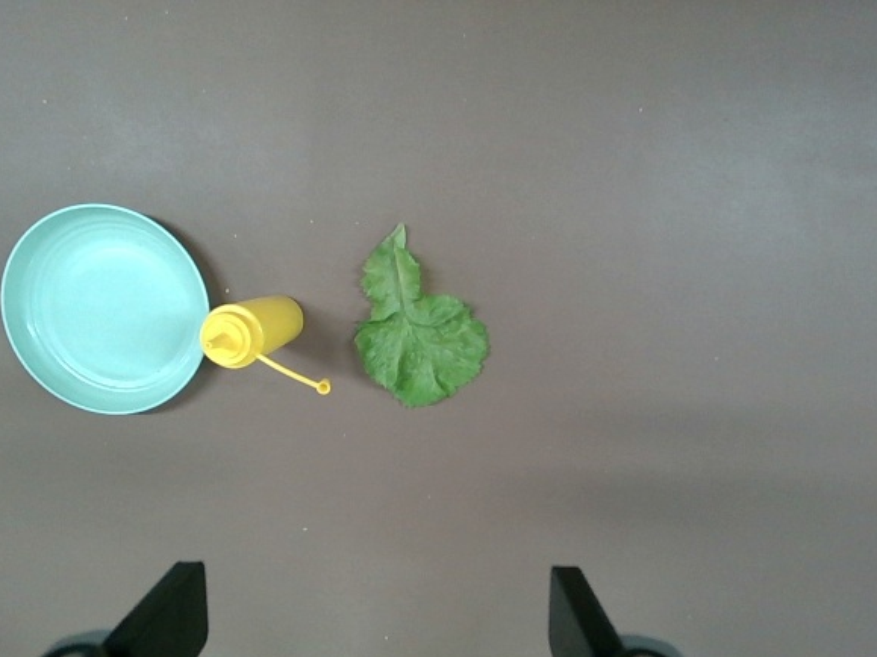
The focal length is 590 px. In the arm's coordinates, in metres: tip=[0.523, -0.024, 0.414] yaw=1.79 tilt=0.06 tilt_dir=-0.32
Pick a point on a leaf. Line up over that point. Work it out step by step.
Leaf: pixel (423, 347)
Spot straight below the gripper: (418, 358)
Gap right in the image ≈ 0.006 m
Gap up in the image ≈ 0.011 m
Image right, in the arm's axes = (cos(yaw), sin(yaw)) = (cos(1.79), sin(1.79)) = (-0.217, 0.976)
Image up, in the arm's axes = (-sin(yaw), cos(yaw)) = (-0.976, -0.217)
Move = gap right × image right + gap up × image up = 0.006 × (-0.217, 0.976) + 0.011 × (-0.976, -0.217) = (-0.012, 0.003) m
New position = tip + move = (0.523, -0.024) + (-0.012, 0.003) = (0.511, -0.021) m
Distance to move = √((-0.012)² + 0.003²) = 0.012 m
Lined up already (within 0.02 m)? 0.012 < 0.02, so yes
